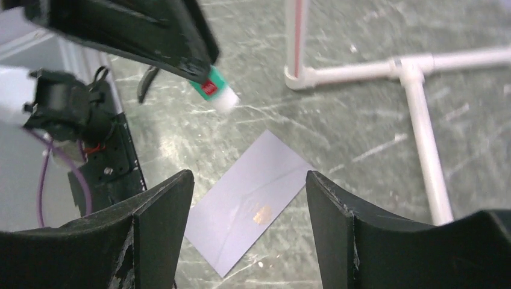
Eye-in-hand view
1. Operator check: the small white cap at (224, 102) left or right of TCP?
left
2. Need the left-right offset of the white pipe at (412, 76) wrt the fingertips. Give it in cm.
24.7 centimetres right
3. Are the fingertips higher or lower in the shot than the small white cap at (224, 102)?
lower
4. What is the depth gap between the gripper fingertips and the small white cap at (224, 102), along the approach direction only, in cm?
5.4 centimetres
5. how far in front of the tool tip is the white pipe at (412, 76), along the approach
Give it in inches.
10.5 inches
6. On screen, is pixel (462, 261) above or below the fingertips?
below
